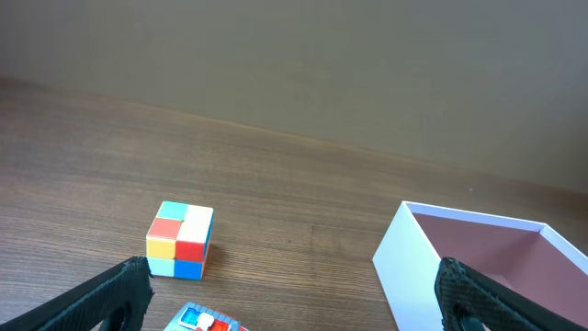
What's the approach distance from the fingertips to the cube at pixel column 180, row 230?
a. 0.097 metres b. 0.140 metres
b.
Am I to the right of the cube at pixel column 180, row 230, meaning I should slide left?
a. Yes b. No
a.
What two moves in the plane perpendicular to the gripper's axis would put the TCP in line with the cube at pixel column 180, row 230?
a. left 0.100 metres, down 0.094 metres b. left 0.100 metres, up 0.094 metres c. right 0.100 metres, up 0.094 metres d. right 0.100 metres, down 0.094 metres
a.
